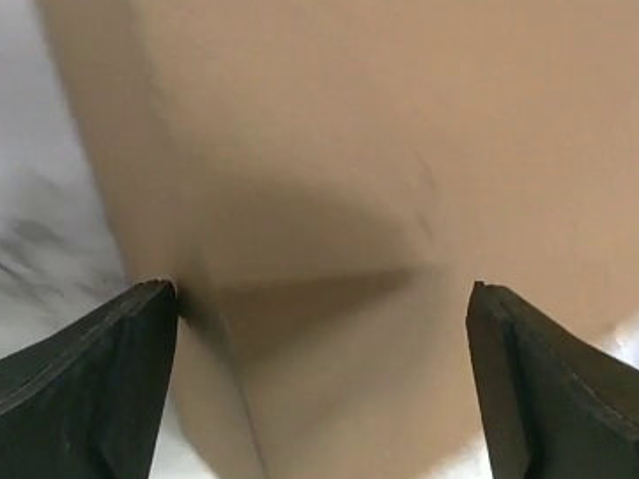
How far into the scene is the point at x=560, y=99, counting from the camera?
(1) 0.083 meters (2) 0.040 meters (3) 0.172 meters
Answer: 3
Range to the point at x=324, y=250?
(1) 0.265 meters (2) 0.143 meters
Answer: 2
Find the distance between the point at x=30, y=287 and the camera.
(1) 0.175 meters (2) 0.113 meters
Answer: 1
So how far is the point at x=321, y=345 from the point at x=211, y=342? Use m.
Answer: 0.023 meters
So how far away from us is the point at x=321, y=345 in this picture?
(1) 0.505 meters (2) 0.274 meters (3) 0.148 meters (4) 0.080 meters
Answer: 3
What's the distance from my viewpoint to the point at x=211, y=342?
(1) 0.055 meters (2) 0.146 meters (3) 0.089 meters (4) 0.238 meters
Answer: 2
For the point at x=176, y=402 and the point at x=349, y=112, whose distance to the camera is larger?
(1) the point at x=176, y=402 (2) the point at x=349, y=112
Answer: 1
